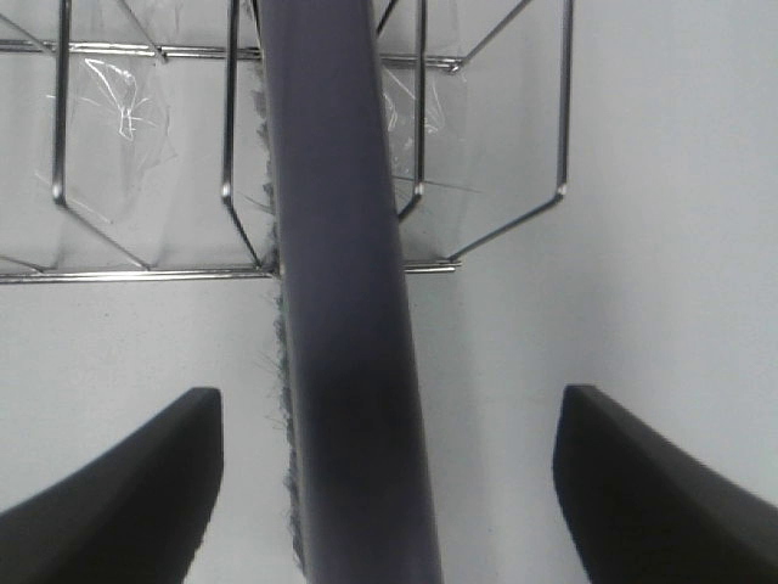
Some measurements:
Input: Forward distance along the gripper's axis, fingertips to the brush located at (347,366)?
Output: ~0.020 meters.
